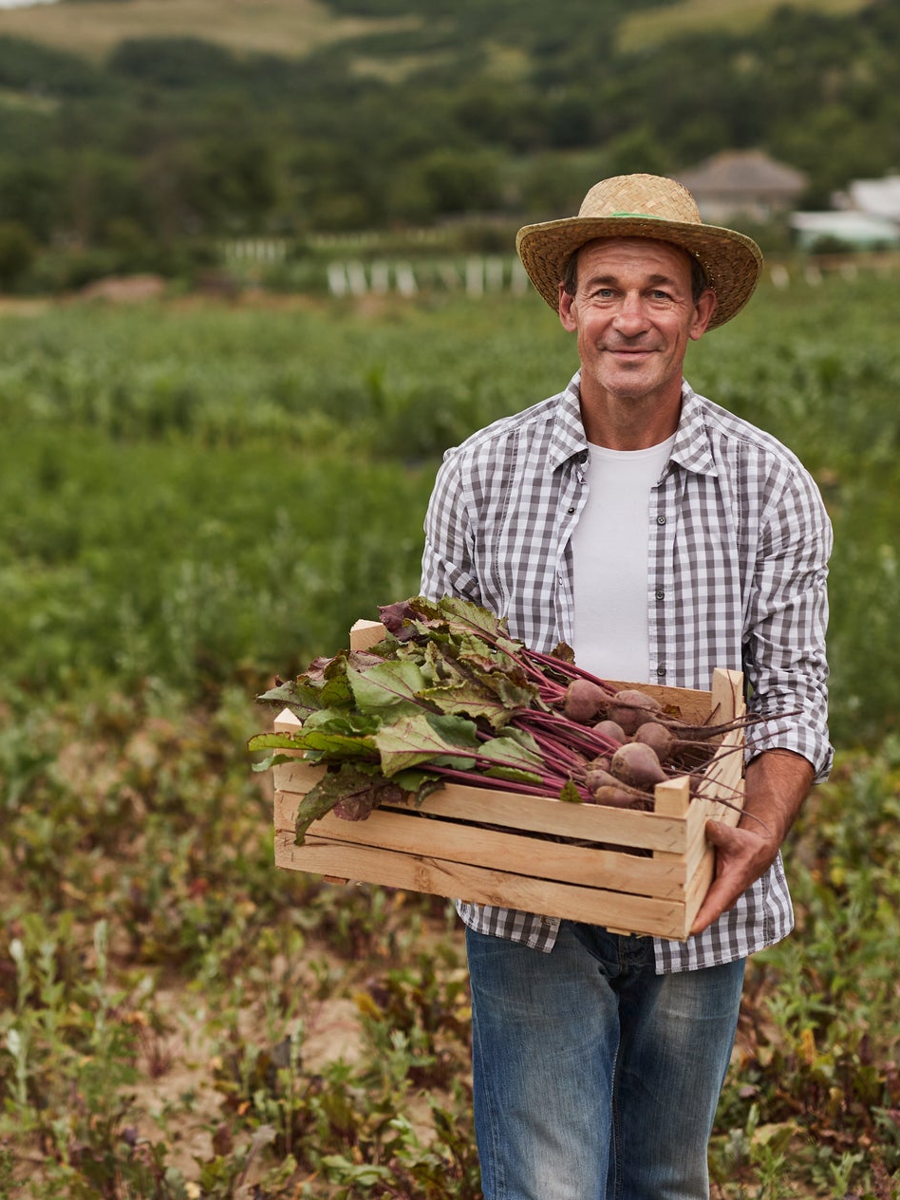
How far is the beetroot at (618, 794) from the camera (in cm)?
191.6
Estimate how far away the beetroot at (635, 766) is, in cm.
192.7
